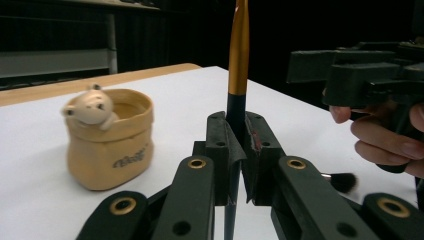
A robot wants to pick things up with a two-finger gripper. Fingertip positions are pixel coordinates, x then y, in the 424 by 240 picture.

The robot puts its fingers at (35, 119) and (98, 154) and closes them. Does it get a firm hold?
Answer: No

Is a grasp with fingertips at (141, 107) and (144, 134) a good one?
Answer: No

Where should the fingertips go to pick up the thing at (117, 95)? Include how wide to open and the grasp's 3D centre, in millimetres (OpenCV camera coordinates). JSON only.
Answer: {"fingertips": [[53, 121], [161, 117]], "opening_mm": 85, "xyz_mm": [-87, -1, 188]}

